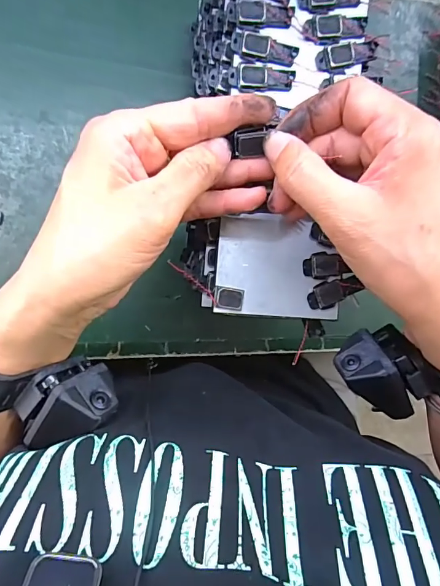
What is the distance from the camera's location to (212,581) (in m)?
0.160

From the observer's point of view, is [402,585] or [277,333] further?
[277,333]

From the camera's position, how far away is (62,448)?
0.686ft

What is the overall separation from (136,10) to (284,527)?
37.1 cm

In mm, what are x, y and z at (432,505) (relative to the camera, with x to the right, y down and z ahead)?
(101, 101, 196)

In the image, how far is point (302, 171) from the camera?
0.626 feet

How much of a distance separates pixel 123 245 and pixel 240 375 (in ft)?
0.739

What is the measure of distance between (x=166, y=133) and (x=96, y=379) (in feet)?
0.437

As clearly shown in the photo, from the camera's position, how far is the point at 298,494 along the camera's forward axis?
8.03 inches

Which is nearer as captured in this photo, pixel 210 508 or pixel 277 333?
pixel 210 508

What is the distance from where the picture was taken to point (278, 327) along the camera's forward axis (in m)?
0.355

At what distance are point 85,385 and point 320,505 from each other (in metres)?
0.133

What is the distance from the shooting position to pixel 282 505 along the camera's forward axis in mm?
199

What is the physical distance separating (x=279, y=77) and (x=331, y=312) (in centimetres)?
14.7

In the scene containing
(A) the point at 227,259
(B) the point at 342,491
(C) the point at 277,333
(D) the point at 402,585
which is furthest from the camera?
(C) the point at 277,333

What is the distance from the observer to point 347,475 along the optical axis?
0.686ft

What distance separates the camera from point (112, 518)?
0.180 meters

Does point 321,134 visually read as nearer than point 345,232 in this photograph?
No

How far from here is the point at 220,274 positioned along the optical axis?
25.3 cm

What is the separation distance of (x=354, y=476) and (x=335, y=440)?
2.9 centimetres

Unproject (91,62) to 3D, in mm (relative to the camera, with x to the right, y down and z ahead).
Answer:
(-102, -183, 329)

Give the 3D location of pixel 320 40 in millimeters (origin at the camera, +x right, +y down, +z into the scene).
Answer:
(61, -152, 250)

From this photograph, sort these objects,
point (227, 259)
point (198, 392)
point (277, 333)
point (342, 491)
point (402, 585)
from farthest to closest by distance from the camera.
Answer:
point (277, 333)
point (198, 392)
point (227, 259)
point (342, 491)
point (402, 585)
